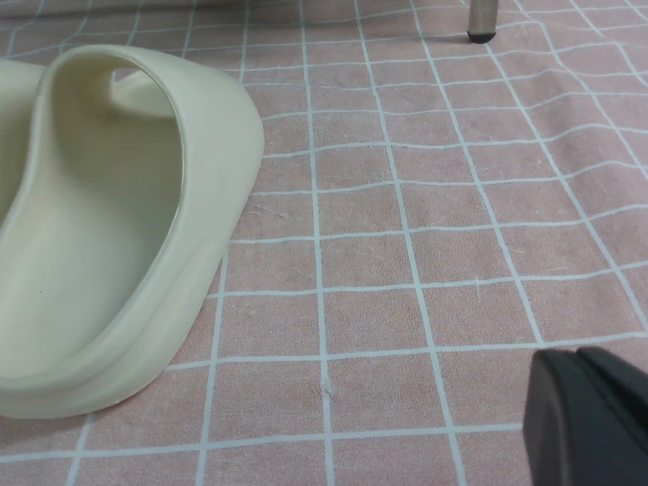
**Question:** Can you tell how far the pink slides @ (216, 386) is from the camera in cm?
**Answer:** I can't find the pink slides in this picture.

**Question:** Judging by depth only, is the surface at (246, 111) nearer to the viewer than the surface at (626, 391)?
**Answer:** no

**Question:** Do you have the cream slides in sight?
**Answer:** yes

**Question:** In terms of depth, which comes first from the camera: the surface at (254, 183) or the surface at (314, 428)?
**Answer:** the surface at (314, 428)

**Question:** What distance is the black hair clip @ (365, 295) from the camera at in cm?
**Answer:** No black hair clip in view, so I can't say.

